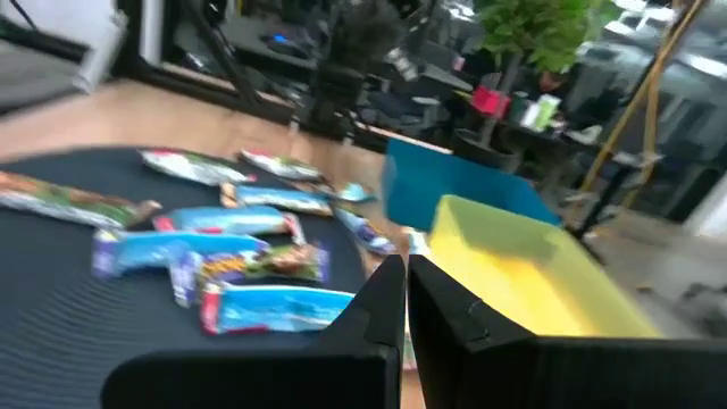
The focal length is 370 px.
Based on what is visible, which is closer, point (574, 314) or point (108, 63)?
point (574, 314)

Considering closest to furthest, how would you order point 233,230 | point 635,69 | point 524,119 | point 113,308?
point 113,308 → point 233,230 → point 524,119 → point 635,69

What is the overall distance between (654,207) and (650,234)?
327 millimetres

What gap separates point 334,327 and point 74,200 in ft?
1.155

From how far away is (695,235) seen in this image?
151.72 inches

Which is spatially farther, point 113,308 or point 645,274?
point 645,274

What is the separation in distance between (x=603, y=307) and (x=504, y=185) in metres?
0.301

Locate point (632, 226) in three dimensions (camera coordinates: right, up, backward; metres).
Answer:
(2.707, -0.227, -3.756)

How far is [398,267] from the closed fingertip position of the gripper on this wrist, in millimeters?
15

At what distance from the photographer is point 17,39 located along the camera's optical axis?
611 millimetres

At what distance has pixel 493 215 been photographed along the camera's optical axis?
1.607 ft

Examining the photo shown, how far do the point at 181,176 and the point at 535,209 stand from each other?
506 millimetres

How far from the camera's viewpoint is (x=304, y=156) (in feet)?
1.987

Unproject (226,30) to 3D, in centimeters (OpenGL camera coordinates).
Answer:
(-42.1, 51.4, -107.6)

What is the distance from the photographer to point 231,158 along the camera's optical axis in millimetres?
514

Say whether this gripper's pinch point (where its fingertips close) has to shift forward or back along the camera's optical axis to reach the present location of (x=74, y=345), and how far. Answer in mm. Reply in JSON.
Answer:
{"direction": "forward", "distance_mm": 112}

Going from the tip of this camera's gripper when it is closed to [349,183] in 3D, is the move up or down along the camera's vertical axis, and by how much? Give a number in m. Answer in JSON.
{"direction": "up", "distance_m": 0.049}

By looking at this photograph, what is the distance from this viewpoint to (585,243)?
295.3 centimetres

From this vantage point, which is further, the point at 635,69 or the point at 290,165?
the point at 635,69

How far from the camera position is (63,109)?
1.564 ft

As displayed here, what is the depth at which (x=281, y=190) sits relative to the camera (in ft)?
1.462

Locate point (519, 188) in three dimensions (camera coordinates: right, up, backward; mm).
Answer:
(262, 29, -640)

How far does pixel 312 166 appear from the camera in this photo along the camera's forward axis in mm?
585

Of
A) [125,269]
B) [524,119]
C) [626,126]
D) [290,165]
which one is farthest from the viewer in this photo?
[626,126]

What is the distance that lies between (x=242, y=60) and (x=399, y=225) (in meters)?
0.747

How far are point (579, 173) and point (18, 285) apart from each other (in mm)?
3786

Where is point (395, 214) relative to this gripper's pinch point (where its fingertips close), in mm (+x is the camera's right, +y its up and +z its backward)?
(26, 6, -393)
